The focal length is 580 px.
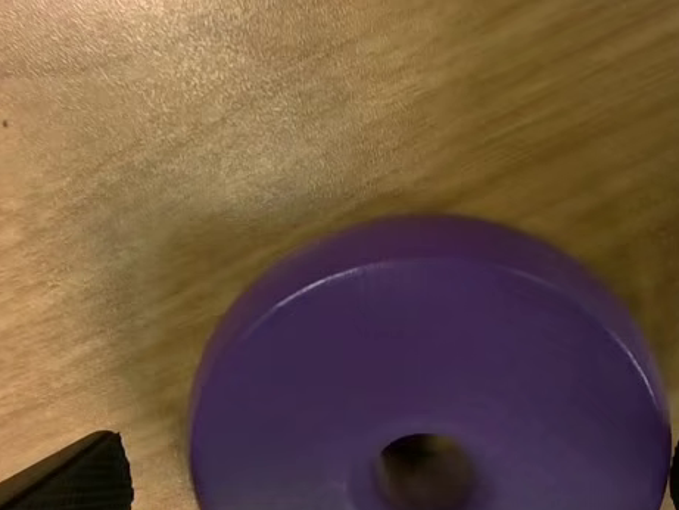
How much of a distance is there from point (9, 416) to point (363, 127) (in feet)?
0.285

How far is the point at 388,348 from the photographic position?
0.081m

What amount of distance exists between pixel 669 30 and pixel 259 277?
7.3 cm

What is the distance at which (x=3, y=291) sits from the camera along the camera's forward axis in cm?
10.7

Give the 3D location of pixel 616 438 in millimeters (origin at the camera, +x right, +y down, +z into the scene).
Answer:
(41, 27, 81)

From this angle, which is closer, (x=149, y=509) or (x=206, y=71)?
(x=206, y=71)

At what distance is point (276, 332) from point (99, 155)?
4.4 centimetres

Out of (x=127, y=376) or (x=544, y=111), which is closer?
(x=544, y=111)

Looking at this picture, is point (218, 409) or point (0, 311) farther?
point (0, 311)

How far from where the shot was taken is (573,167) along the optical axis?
0.089m

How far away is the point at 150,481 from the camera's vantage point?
116 millimetres

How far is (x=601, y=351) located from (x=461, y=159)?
0.119 feet

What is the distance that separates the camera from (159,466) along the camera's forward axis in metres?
0.115

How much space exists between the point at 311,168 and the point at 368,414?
40mm

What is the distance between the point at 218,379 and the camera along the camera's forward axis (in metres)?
0.086

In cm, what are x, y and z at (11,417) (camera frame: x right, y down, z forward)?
(-6.2, 3.1, 11.5)

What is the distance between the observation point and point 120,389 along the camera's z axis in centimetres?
11.1

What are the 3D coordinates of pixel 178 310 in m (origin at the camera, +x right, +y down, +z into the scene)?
(-0.028, 0.010, 0.104)

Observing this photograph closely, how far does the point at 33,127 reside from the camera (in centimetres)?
9.8

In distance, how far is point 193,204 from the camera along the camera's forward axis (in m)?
0.099

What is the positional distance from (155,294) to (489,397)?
60 millimetres
